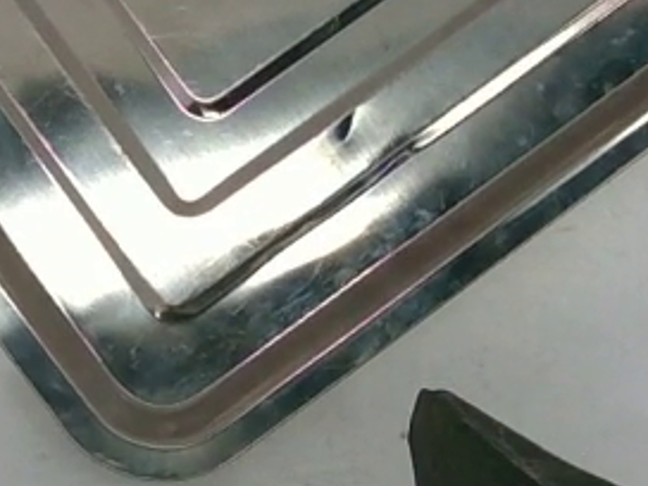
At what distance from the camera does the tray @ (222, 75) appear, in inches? Depth: 11.2in.
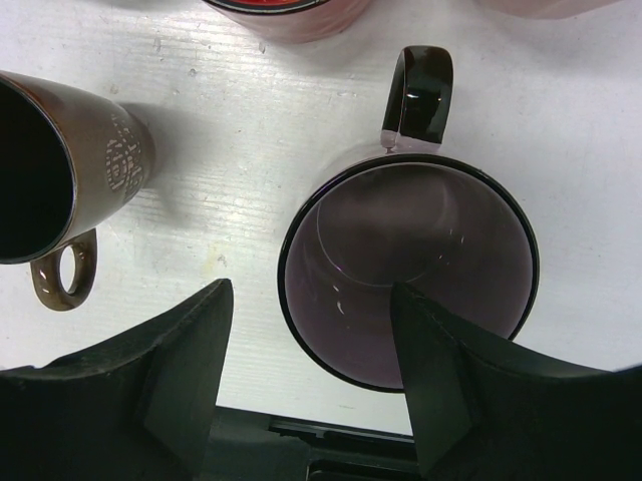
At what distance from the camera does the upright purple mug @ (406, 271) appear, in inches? Depth: 8.6in.
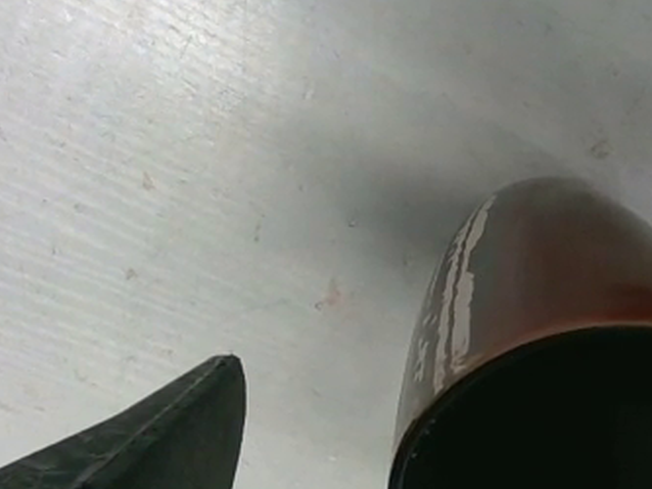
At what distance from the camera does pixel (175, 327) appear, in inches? Depth: 8.4in.
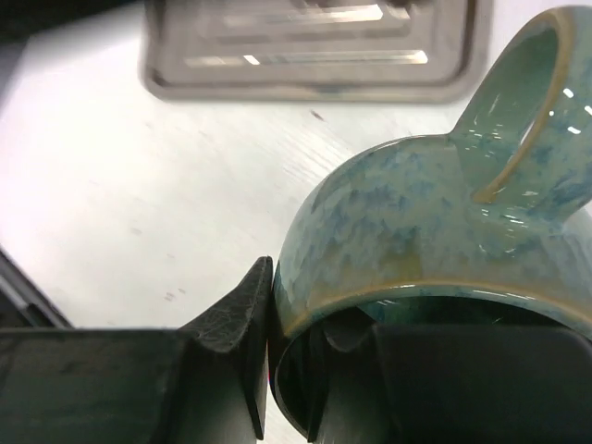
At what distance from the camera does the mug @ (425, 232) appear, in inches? Depth: 2.9in.
